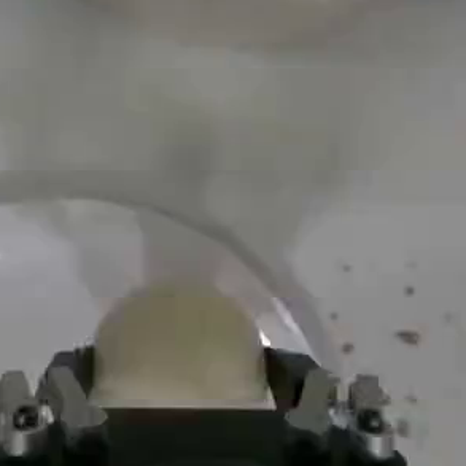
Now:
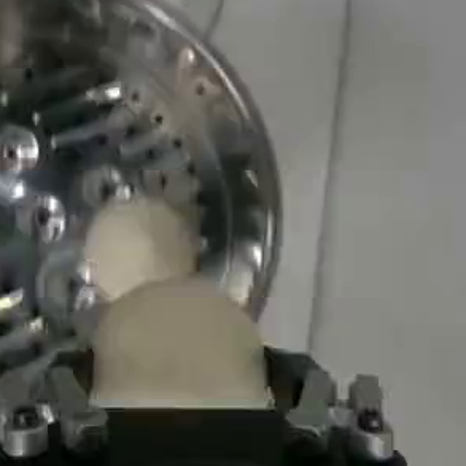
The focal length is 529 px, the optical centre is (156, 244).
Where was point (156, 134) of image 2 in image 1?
out of view
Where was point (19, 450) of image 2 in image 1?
on the gripper
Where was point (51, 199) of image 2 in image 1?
out of view
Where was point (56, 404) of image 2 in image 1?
on the gripper
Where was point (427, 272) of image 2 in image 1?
out of view
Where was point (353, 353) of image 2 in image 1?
out of view
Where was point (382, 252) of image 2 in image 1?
out of view
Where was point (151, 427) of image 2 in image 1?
on the gripper
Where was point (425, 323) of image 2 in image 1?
out of view
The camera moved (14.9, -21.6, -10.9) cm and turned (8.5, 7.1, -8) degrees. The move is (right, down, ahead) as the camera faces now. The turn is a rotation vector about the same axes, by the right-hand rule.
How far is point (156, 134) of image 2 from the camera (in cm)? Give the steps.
Match in image 1: out of view, so can't triangulate
Depth ≈ 39.6 cm
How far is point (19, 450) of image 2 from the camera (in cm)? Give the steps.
Match in image 1: it moves with the camera, so can't triangulate
Depth ≈ 11.9 cm
